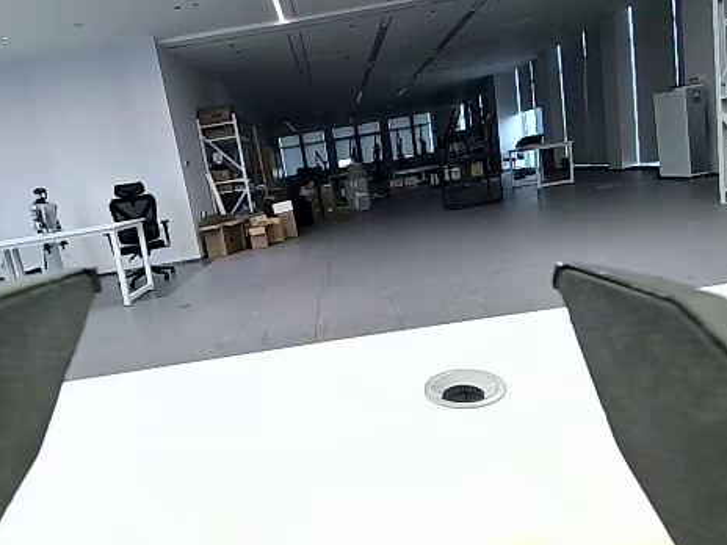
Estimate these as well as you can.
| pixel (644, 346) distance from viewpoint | 7 centimetres. |
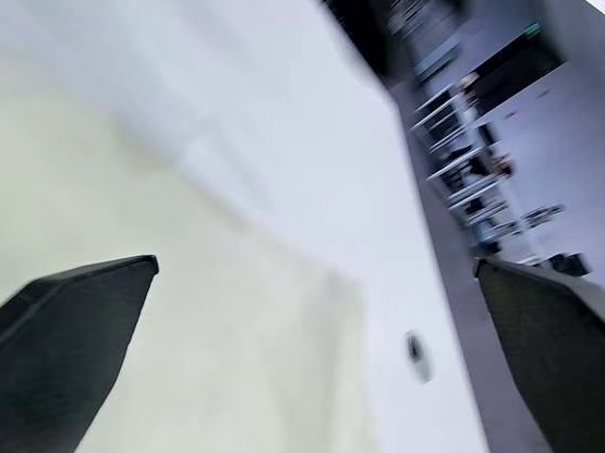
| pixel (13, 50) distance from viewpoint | 20 centimetres. |
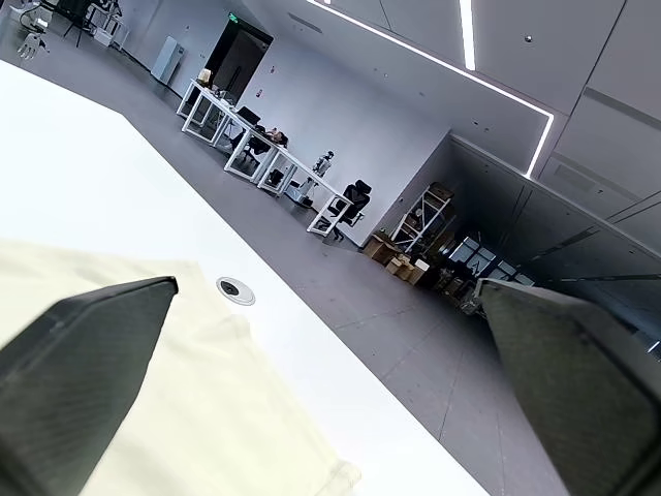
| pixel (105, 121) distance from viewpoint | 68 centimetres. |
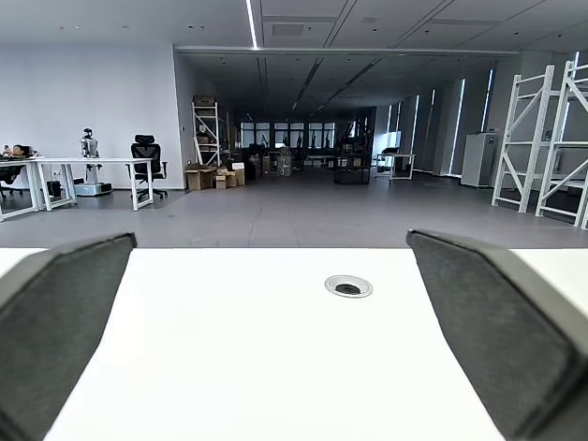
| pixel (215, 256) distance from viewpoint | 49 centimetres. |
